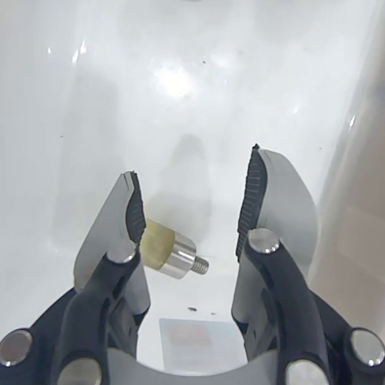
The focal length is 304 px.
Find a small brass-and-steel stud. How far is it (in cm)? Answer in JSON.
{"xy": [169, 253], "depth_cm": 17.2}
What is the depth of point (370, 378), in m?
0.06
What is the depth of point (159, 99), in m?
0.17
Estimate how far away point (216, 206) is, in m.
0.19
